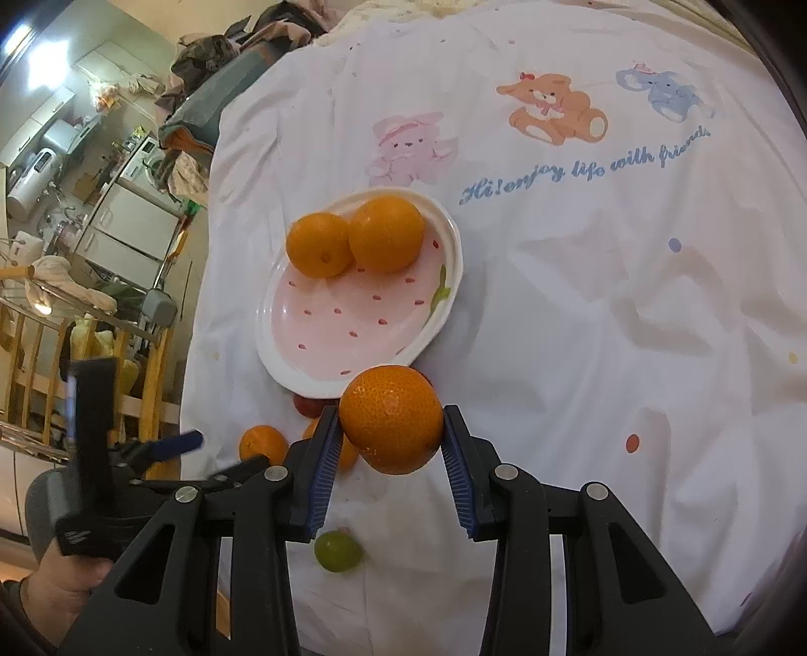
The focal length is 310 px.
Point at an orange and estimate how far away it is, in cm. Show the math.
Position in the image: (391, 413)
Endpoints: (360, 373), (426, 462)
Span in the image = sqrt((426 - 360)**2 + (462 - 373)**2) = 111 px
Actual span ~ 4.1 cm
Distance from the camera = focal length * actual span / span in the image = 310 * 4.1 / 111 = 11.5 cm
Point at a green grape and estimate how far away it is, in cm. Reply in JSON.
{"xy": [337, 552], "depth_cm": 16.4}
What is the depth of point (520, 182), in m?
0.216
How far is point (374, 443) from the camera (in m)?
0.105
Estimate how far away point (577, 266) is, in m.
0.178
